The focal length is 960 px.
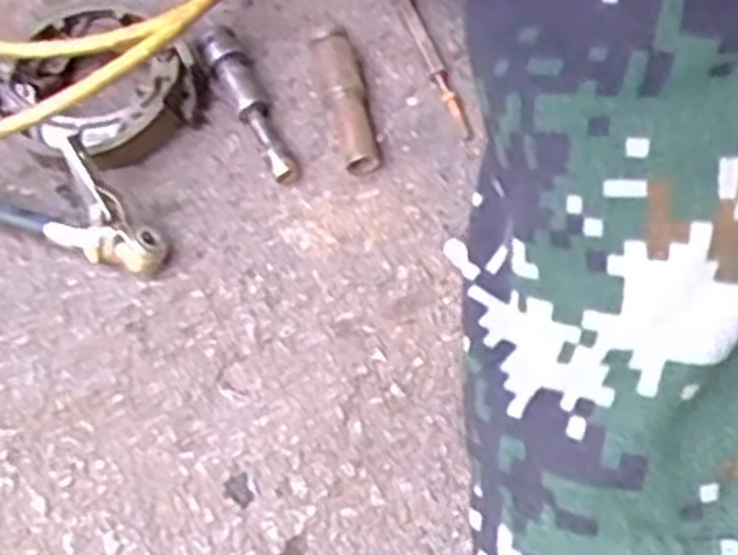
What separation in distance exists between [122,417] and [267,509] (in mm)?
78

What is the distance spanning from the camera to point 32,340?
0.441 metres

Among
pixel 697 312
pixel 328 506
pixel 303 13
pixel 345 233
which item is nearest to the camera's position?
pixel 697 312

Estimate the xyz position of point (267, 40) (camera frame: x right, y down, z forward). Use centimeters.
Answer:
(-5.4, -12.6, 50.8)

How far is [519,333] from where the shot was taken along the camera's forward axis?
8.65 inches

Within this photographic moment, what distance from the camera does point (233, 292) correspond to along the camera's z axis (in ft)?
1.475

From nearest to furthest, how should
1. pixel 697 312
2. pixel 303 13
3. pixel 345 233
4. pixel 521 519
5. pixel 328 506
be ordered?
pixel 697 312
pixel 521 519
pixel 328 506
pixel 345 233
pixel 303 13

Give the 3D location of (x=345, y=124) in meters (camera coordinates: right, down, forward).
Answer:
(-0.012, -0.075, 0.467)

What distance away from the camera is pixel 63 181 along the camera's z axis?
47.3 cm

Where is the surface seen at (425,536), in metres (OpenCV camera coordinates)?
(0.024, 0.108, 0.400)

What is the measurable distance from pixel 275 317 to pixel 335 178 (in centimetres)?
7.8

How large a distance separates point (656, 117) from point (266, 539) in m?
0.273

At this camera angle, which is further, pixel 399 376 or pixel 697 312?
pixel 399 376

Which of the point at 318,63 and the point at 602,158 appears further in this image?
the point at 318,63

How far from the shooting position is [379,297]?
44.7 centimetres

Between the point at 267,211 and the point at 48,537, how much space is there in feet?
0.580

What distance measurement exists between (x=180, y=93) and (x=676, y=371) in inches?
13.46

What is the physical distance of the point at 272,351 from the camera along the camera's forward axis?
0.437 metres

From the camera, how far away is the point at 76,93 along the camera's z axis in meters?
0.423

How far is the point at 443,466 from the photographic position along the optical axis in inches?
16.20

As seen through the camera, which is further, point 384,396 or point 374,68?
point 374,68

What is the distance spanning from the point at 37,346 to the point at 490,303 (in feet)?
0.912

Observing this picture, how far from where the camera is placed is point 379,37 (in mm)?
512
